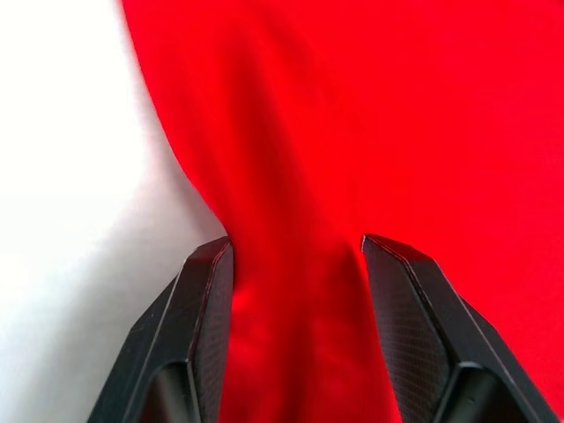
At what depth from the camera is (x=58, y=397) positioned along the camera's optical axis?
83 mm

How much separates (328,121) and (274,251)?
46 millimetres

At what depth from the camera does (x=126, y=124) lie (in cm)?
11.0

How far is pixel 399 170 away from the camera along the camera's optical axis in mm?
114

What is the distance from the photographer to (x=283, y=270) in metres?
0.095

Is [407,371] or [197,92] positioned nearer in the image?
[407,371]

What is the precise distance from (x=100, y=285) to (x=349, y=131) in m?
0.087

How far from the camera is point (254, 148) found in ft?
0.332

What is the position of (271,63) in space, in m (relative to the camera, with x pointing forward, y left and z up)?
(0.108, 0.003, 0.046)

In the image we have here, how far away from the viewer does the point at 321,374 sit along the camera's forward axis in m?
0.091

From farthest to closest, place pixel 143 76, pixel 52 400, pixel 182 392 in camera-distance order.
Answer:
pixel 143 76, pixel 52 400, pixel 182 392

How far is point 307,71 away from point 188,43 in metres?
0.039

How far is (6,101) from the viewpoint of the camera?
11.0 cm

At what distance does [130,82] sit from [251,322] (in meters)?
0.088

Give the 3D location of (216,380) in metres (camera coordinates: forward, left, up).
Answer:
(0.072, 0.014, -0.036)

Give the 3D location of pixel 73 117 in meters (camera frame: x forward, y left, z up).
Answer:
(0.110, 0.067, 0.030)

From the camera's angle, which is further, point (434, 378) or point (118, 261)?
point (118, 261)

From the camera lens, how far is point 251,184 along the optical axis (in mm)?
99

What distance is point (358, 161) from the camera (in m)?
0.111

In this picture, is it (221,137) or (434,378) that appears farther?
(221,137)

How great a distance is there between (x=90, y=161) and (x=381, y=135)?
0.094 metres

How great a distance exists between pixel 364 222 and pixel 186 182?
0.182 ft

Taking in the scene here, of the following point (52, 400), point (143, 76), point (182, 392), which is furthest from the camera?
point (143, 76)
